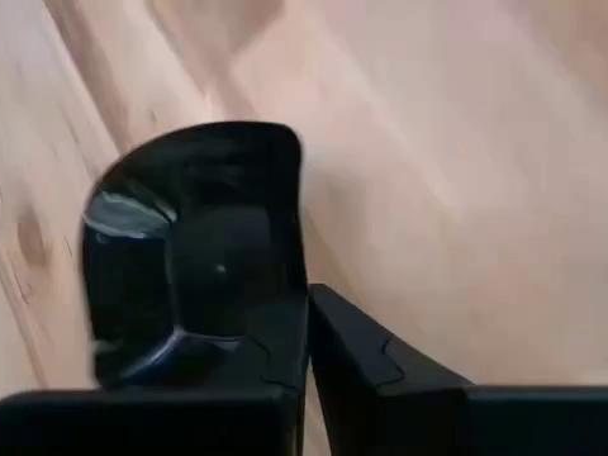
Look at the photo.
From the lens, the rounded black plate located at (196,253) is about 12.2 centimetres away.
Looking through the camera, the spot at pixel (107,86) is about 17.4 centimetres away.
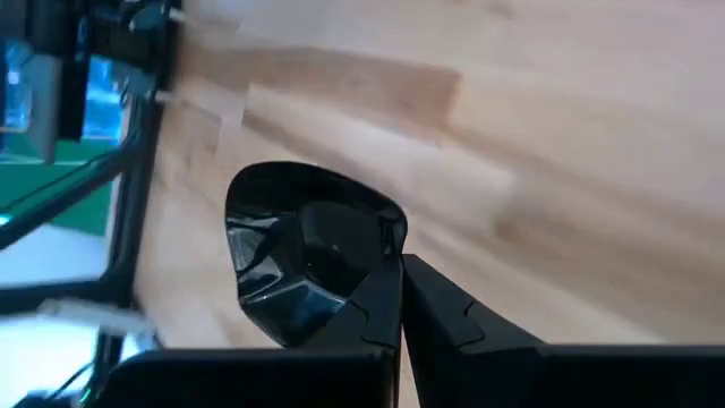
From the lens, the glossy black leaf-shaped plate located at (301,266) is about 13.0 centimetres away.
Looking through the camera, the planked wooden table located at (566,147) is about 17.1 centimetres away.
